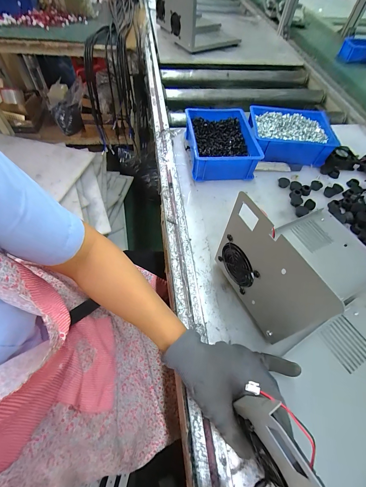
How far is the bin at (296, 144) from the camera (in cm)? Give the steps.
Edge pixels: (254, 135), (339, 141)
Actual size ~ 21.4 cm
Size in the image = sqrt((339 - 254)**2 + (141 - 135)**2) = 85 px
Focal length ~ 230 px
Depth = focal length * actual size / size in the image = 230 * 21.4 / 85 = 57.9 cm
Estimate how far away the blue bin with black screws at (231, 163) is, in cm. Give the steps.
Edge pixels: (187, 145), (259, 145)
Actual size ~ 16.9 cm
Size in the image = 259 - 187 = 72 px
Depth = focal length * actual size / size in the image = 230 * 16.9 / 72 = 54.0 cm
